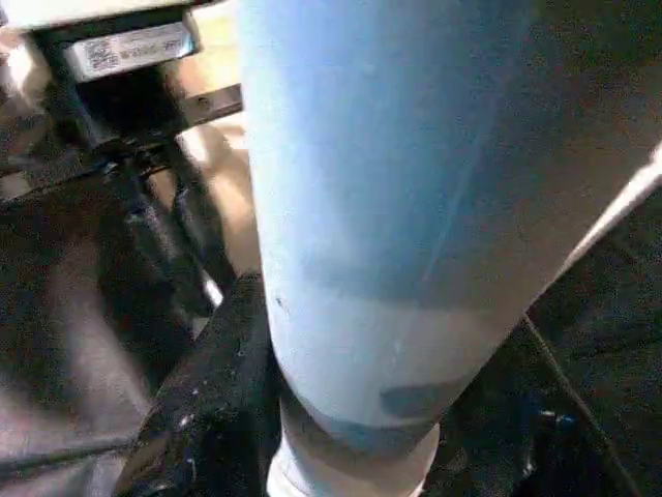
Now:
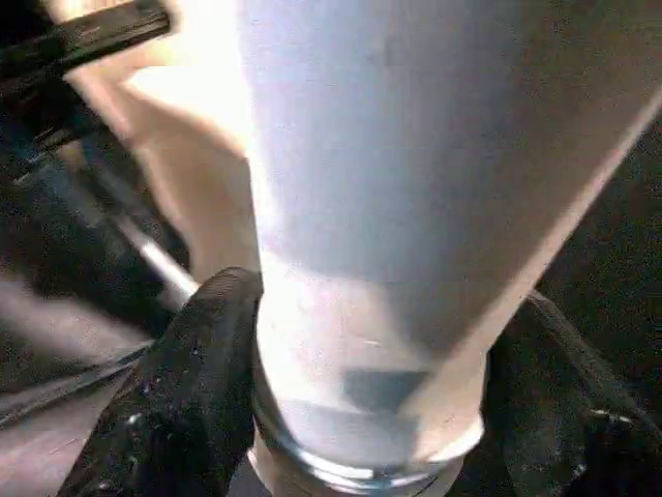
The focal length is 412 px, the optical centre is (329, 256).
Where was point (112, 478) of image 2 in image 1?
on the gripper
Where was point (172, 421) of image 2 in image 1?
on the gripper
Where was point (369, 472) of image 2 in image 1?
out of view
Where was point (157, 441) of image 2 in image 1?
on the gripper
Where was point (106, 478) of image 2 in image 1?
on the gripper
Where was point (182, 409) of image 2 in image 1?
on the gripper
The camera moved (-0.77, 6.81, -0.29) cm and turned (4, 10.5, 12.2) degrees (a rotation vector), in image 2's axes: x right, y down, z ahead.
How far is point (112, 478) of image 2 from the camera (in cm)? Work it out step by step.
Same point in image 1: it moves with the camera, so can't triangulate
Depth ≈ 5.5 cm
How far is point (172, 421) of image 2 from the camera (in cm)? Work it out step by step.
Same point in image 1: it moves with the camera, so can't triangulate
Depth ≈ 6.0 cm
